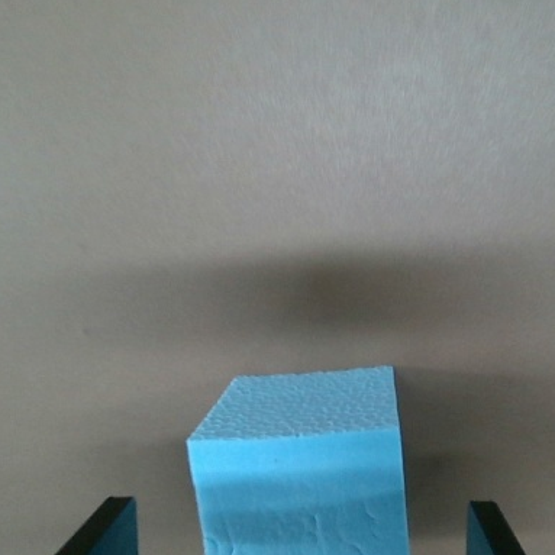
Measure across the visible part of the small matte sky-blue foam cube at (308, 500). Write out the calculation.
Real size ≈ 5.6 cm
Edge pixels: (199, 510), (402, 493)
Size in pixels = √((402 − 199)² + (510 − 493)²) = 204 px
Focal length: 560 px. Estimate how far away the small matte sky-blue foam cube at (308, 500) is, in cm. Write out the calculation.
Depth = focal length × real size / size in pixels = 560 × 5.6 / 204 = 15.4 cm
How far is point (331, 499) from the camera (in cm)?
15.1
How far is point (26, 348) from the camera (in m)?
0.214
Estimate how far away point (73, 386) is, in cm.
21.6
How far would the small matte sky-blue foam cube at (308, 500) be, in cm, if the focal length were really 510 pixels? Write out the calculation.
Depth = focal length × real size / size in pixels = 510 × 5.6 / 204 = 14.0 cm
